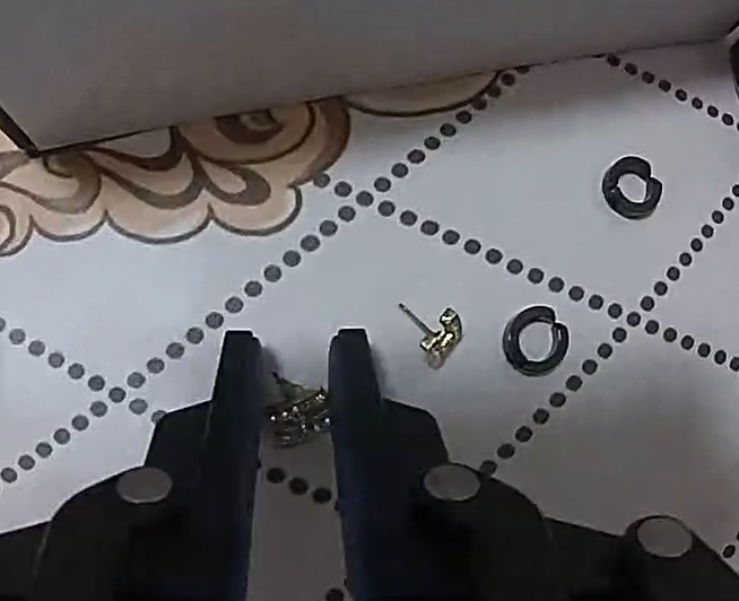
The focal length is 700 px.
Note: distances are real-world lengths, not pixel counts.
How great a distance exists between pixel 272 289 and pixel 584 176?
0.071 meters

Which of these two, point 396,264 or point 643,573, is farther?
point 396,264

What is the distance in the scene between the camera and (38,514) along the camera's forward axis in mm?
122

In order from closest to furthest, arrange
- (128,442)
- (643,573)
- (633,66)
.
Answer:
(643,573), (128,442), (633,66)

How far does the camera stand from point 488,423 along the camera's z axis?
0.442 feet

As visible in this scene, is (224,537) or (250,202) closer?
(224,537)

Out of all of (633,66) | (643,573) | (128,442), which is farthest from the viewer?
(633,66)

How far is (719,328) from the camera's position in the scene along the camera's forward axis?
0.143m

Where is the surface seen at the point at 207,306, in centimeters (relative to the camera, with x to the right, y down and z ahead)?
(-3.1, 0.2, 13.3)

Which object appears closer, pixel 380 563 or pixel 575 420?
pixel 380 563

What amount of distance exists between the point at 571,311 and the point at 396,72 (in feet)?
0.201

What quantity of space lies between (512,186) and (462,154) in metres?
0.013

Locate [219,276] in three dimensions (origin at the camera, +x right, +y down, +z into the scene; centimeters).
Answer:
(-2.9, -0.4, 13.4)

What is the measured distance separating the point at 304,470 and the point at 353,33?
0.082 meters

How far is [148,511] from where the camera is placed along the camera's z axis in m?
0.072

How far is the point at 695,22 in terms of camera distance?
144 mm

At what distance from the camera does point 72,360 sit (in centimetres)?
12.8

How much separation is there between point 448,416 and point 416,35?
0.073m

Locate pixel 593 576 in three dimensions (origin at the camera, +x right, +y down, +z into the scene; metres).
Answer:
(0.026, 0.032, 0.072)

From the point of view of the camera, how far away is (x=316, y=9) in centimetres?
10.6

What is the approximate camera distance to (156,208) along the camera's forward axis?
0.443 feet

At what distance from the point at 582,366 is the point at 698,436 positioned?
3.3 centimetres

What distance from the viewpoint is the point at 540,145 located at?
0.146 metres
